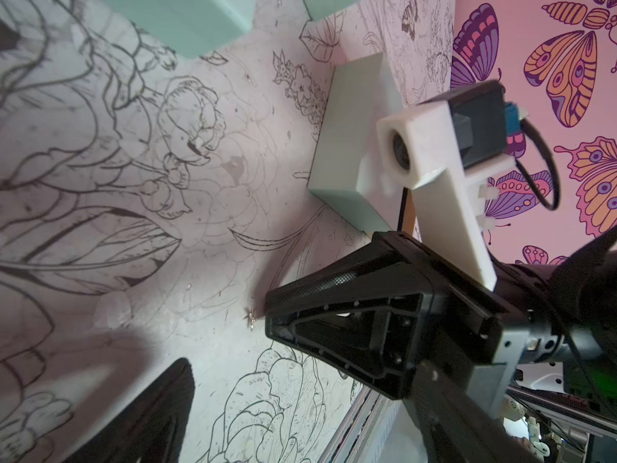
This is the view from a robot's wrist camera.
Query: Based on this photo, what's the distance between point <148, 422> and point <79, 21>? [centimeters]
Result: 11 centimetres
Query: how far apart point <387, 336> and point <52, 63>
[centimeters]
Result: 16 centimetres
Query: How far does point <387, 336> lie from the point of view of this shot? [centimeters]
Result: 14 centimetres
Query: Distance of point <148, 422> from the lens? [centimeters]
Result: 7 centimetres
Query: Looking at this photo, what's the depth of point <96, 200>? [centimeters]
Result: 8 centimetres
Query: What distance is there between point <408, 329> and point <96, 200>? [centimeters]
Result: 14 centimetres
